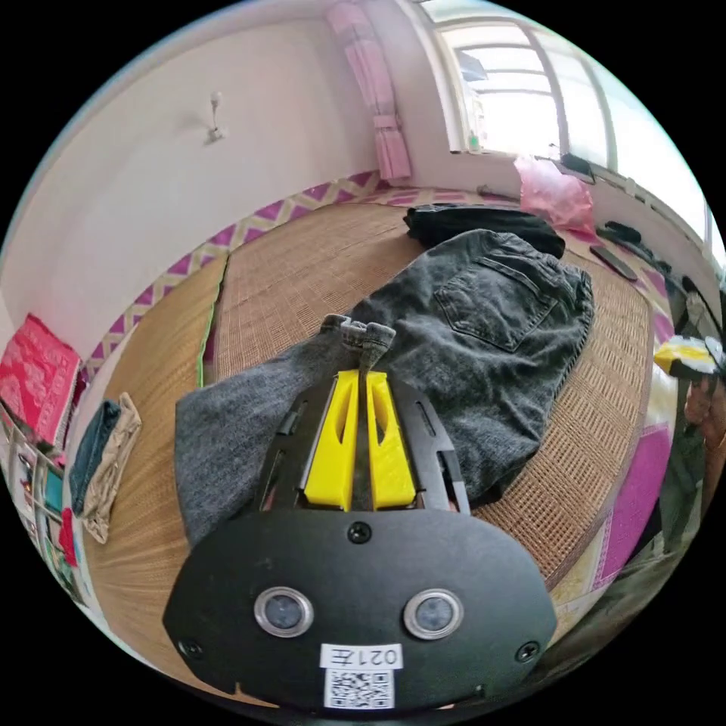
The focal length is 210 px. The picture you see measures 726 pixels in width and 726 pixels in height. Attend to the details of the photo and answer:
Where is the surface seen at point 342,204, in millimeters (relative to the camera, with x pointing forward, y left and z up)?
(1449, 176, 1362)

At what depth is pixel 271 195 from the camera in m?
1.380

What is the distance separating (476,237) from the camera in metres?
0.373

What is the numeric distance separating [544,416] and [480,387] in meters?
0.086

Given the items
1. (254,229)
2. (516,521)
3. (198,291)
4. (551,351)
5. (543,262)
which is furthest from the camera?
(254,229)

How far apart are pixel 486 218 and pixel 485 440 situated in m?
0.568

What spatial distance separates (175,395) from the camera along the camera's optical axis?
0.393 meters

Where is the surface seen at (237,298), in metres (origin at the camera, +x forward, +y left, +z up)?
(0.648, 0.446, 0.251)

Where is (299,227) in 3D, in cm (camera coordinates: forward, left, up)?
(120.2, 43.5, 95.0)

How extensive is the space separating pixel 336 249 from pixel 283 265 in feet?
0.712

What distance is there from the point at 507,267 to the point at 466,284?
104 mm

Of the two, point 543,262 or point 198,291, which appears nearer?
point 543,262

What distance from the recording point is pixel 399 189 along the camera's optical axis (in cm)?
151.3

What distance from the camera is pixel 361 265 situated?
559 millimetres

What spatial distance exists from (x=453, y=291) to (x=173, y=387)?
0.672m

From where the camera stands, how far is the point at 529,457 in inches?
6.47

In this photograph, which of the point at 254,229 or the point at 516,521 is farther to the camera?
the point at 254,229

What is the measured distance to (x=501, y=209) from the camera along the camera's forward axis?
42.0 centimetres

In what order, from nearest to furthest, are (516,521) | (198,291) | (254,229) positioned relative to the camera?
(516,521) → (198,291) → (254,229)

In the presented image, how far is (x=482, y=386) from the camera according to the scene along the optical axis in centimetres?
23.8

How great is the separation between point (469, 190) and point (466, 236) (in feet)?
4.544

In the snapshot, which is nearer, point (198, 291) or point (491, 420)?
point (491, 420)

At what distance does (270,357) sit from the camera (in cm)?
38.4
